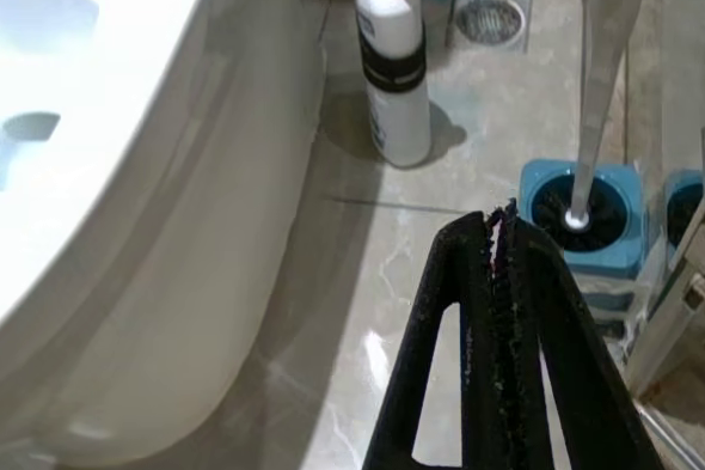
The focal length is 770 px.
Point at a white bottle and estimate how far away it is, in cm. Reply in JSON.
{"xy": [392, 38], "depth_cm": 70.2}
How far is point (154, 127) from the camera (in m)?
0.425
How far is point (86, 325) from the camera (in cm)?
46.6
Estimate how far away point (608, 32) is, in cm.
43.2
